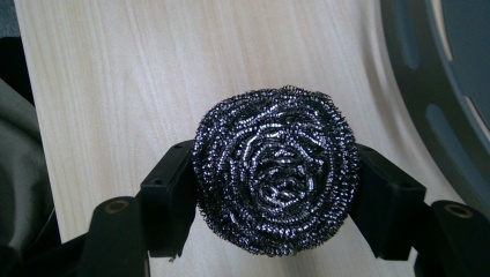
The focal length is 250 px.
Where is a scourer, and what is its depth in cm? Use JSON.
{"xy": [276, 156], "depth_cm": 6.5}
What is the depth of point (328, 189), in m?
0.066
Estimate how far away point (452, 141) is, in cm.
12.8
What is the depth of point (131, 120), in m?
0.167
